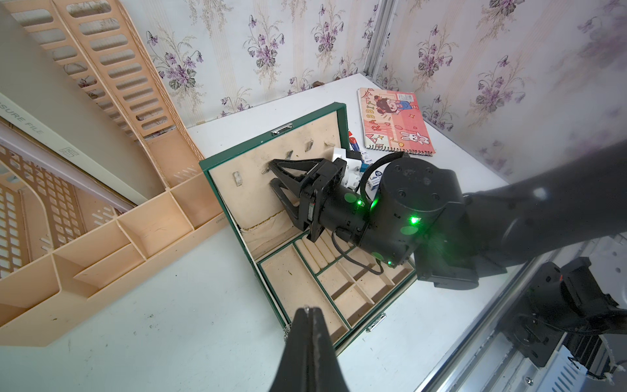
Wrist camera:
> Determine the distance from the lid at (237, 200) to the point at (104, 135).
~253 mm
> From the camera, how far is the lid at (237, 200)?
~317 mm
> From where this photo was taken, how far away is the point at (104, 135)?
~358 mm
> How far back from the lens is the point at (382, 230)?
~217 mm
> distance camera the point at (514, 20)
~520 mm
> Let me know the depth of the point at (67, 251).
~316 mm
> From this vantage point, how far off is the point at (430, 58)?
~704 mm
